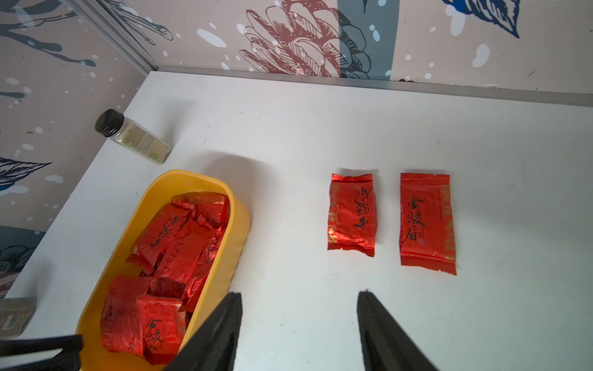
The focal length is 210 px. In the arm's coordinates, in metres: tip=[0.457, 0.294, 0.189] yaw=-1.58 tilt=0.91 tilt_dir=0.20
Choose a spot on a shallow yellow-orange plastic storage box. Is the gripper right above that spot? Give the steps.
Shallow yellow-orange plastic storage box: pixel (176, 182)
Spot straight below the gripper: (336, 291)
Error right in the picture ≈ -0.222 m
Error up in the picture ≈ 0.134 m
Picture right, in the arm's axes = (cos(yaw), sin(yaw)) = (cos(-1.58), sin(-1.58)) = (-0.009, -1.000)
Picture up, in the arm's axes = (-sin(yaw), cos(yaw)) = (1.000, -0.009)
Move = error right · picture right + error up · picture up = -0.222 · (-0.009, -1.000) + 0.134 · (1.000, -0.009) = (0.136, 0.221) m
Target = tip + move = (0.457, 0.294) + (0.136, 0.221) = (0.593, 0.515) m
Length of the move = √(0.136² + 0.221²) = 0.259 m
Lined up (within 0.02 m)? 0.259 ≥ 0.02, so no
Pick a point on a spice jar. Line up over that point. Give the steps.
Spice jar: pixel (116, 126)
Spot straight below the gripper: (336, 291)
Error right in the picture ≈ -0.321 m
Error up in the picture ≈ 0.214 m
Picture right, in the arm's axes = (cos(yaw), sin(yaw)) = (cos(-1.58), sin(-1.58)) = (-0.009, -1.000)
Picture up, in the arm's axes = (-sin(yaw), cos(yaw)) = (1.000, -0.009)
Move = error right · picture right + error up · picture up = -0.321 · (-0.009, -1.000) + 0.214 · (1.000, -0.009) = (0.217, 0.319) m
Target = tip + move = (0.457, 0.294) + (0.217, 0.319) = (0.674, 0.613) m
Length of the move = √(0.217² + 0.319²) = 0.386 m
Lined up before moving (within 0.02 m)? 0.386 ≥ 0.02, so no
